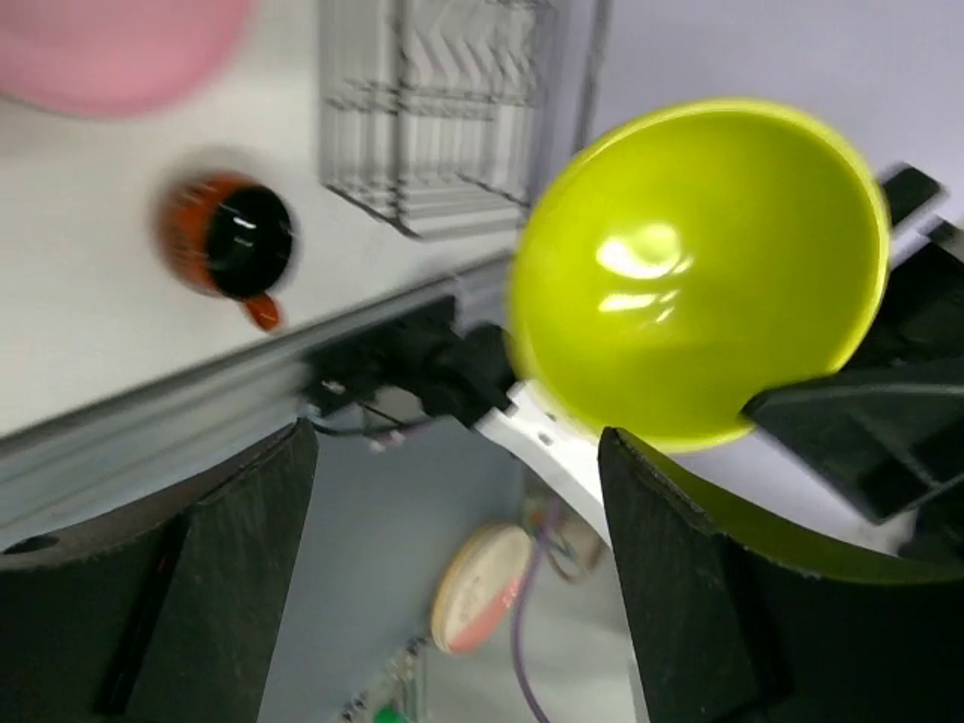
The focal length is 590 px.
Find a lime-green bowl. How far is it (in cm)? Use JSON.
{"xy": [701, 264], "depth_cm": 21.1}
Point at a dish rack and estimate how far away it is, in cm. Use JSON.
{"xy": [437, 83], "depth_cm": 53.6}
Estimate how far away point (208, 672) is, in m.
0.093
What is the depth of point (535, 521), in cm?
101.2
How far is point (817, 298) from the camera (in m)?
0.190
